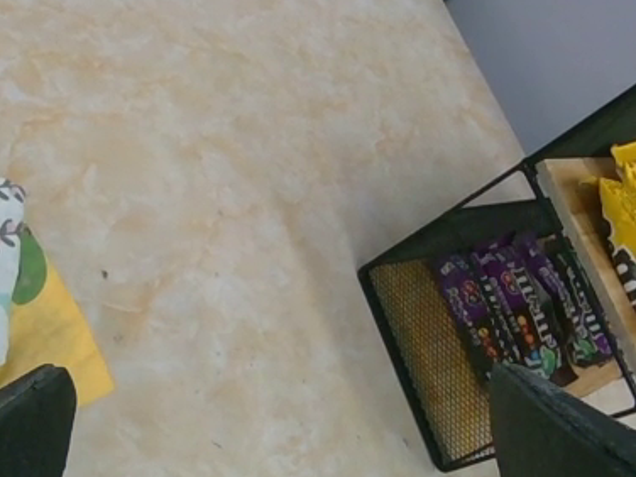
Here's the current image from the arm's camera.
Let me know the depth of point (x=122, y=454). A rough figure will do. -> Somewhere near 0.37 meters.
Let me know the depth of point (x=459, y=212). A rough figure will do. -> Somewhere near 0.50 meters.
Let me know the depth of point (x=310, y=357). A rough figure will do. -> Somewhere near 0.49 meters.
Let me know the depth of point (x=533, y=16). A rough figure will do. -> Somewhere near 0.85 meters.
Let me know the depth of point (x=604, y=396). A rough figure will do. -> Somewhere near 0.71 meters.
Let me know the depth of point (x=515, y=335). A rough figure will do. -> Somewhere near 0.59 meters.
